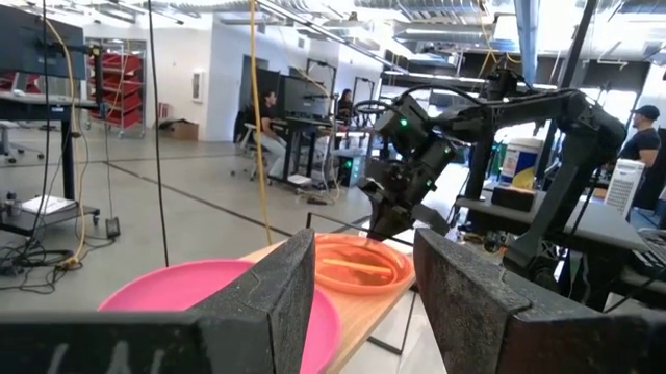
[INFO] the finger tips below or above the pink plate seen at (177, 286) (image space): above
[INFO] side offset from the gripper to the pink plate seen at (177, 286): 166 millimeters to the left
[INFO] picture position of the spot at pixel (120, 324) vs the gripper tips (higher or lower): lower
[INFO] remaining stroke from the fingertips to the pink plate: 180 millimeters
